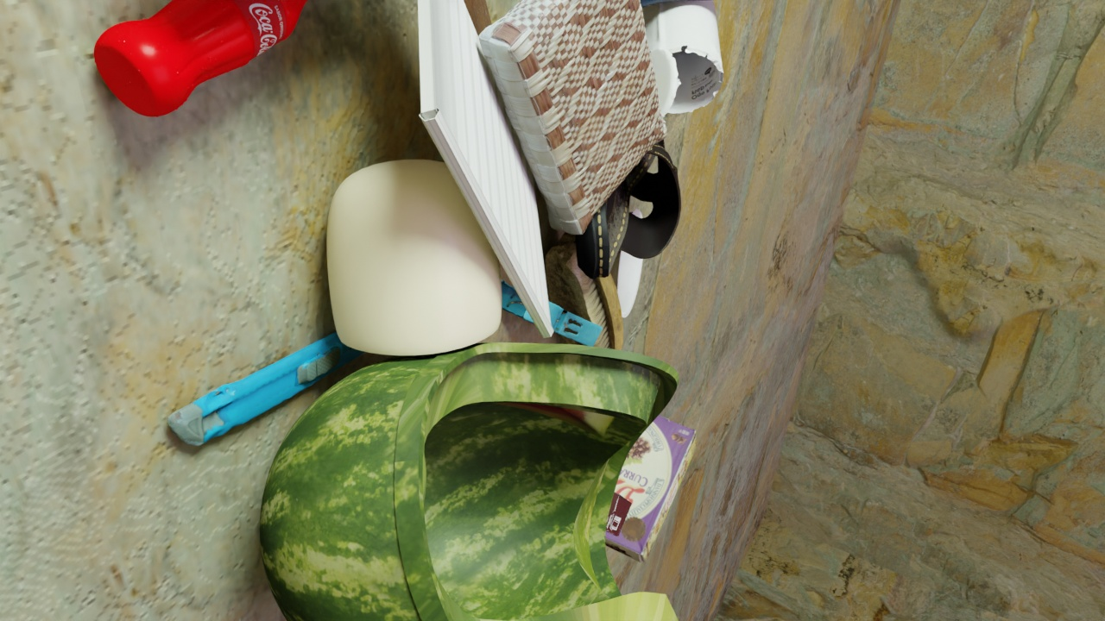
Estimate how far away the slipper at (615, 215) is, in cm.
71.3
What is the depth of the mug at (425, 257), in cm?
46.7
